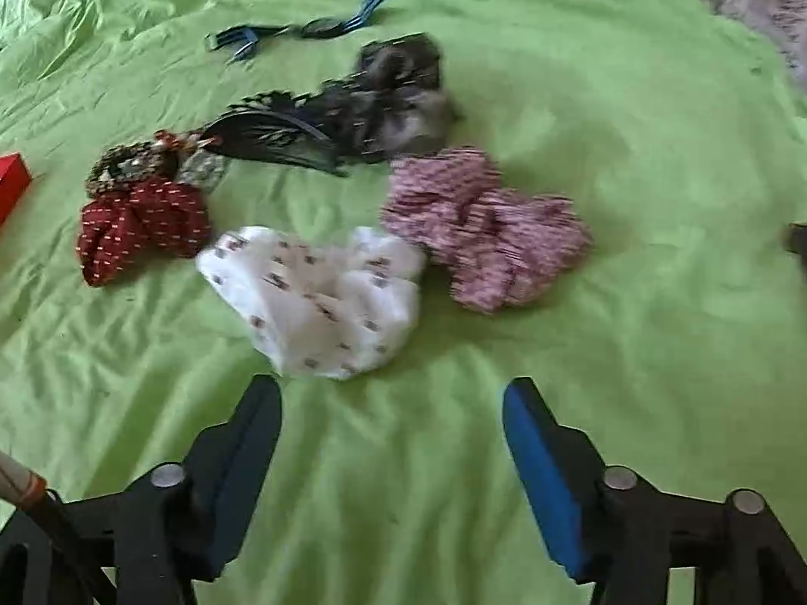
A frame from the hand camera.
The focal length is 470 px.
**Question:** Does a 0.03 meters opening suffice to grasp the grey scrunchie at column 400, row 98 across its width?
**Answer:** No

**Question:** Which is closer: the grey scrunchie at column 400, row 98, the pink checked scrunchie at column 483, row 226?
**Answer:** The pink checked scrunchie

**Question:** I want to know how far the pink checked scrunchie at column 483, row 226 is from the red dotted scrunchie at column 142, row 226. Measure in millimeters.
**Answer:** 190 millimeters

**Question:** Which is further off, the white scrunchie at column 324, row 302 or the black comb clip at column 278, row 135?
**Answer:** The black comb clip

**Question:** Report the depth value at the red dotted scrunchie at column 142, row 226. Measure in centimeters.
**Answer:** 24.3 centimeters

